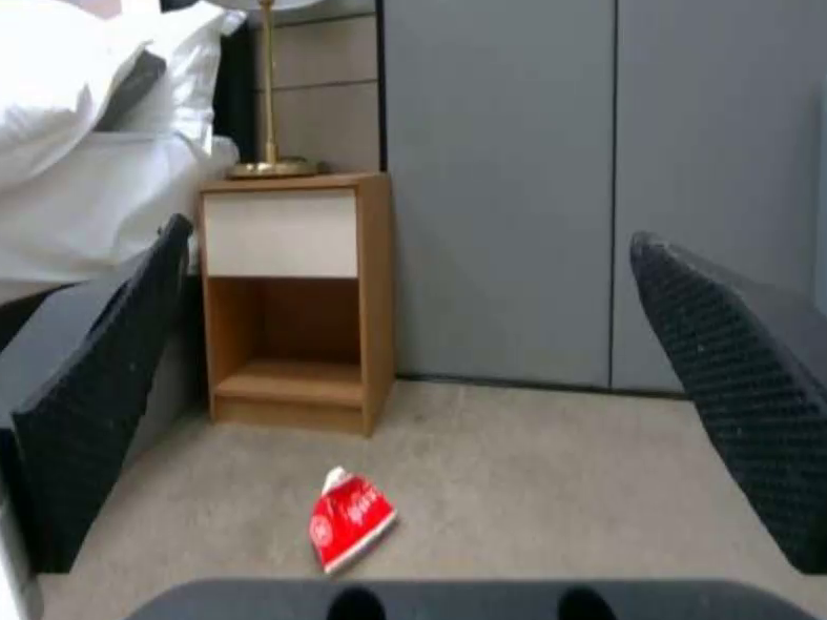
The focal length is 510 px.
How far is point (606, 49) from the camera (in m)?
1.158
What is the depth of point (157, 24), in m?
1.281
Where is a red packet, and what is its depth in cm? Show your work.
Location: (352, 514)
Opposite edges: (314, 545), (373, 485)
Size in pixels = sqrt((373 - 314)^2 + (545 - 485)^2) = 84 px
Physical size: about 13.4 cm
Depth = focal length * physical size / size in pixels = 510 * 13.4 / 84 = 81.4 cm
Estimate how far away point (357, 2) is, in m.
1.298
